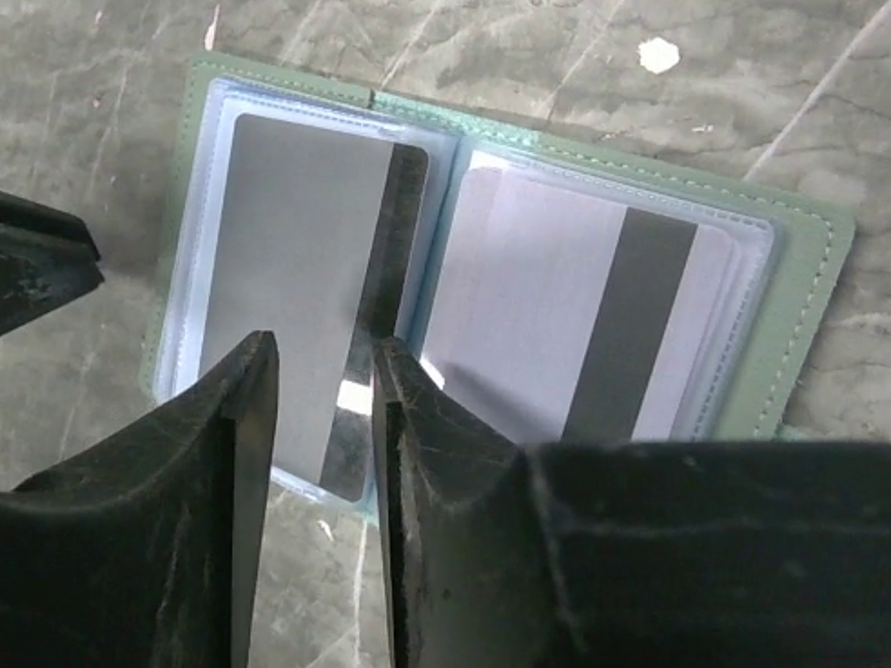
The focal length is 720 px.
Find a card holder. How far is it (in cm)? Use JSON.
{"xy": [594, 294], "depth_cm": 14.7}
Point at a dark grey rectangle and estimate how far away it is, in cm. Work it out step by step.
Position in the image: (654, 245)
Endpoints: (595, 321), (661, 341)
Size in the image = √((661 - 595)² + (341 - 321)²) = 69 px
Physical size ≈ 1.3 cm
Distance from the camera = focal length · physical size / size in the image = 720 · 1.3 / 69 = 13.6 cm
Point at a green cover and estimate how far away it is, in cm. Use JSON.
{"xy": [815, 231], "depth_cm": 12.8}
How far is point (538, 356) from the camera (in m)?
0.15
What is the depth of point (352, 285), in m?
0.17
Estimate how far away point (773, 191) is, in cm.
13.1
